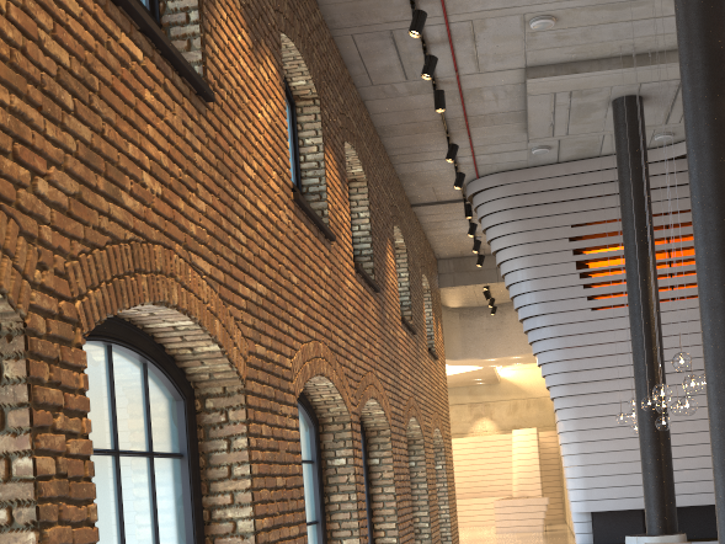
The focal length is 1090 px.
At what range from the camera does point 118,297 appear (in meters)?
4.75

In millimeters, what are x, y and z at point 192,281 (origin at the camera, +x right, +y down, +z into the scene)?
(-890, 56, 5830)

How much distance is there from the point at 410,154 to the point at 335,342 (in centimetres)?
624

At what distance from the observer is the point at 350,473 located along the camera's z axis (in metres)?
10.2

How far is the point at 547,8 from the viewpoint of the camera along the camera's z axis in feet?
37.0

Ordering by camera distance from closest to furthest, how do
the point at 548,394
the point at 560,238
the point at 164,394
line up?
the point at 164,394 → the point at 560,238 → the point at 548,394

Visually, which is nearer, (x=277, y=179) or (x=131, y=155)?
(x=131, y=155)

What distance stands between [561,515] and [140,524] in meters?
29.9

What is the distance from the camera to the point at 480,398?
36.9 metres

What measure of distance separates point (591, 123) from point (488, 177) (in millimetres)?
2746

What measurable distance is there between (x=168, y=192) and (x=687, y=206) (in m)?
11.9

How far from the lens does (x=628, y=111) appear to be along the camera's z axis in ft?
44.1

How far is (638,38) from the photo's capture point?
478 inches

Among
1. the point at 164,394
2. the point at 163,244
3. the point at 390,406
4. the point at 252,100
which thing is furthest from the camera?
the point at 390,406

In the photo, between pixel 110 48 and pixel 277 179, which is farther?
pixel 277 179

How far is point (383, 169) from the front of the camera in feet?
49.0

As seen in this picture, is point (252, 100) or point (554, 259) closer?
point (252, 100)

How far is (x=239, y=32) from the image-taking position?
300 inches

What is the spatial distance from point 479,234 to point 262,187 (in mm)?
13475

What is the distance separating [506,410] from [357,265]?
85.7ft

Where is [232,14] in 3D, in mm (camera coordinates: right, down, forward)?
(-830, -1628, 7419)

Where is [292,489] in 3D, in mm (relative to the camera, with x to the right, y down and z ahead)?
(-500, 1522, 7562)

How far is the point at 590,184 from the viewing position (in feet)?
53.8
